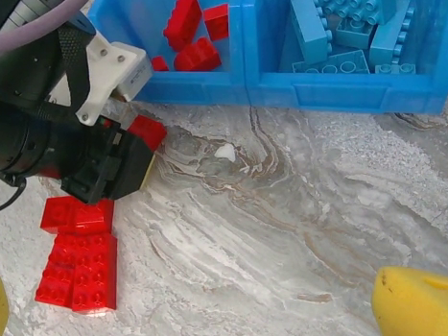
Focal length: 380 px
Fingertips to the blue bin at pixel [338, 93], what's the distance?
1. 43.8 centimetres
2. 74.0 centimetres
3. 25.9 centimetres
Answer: 3
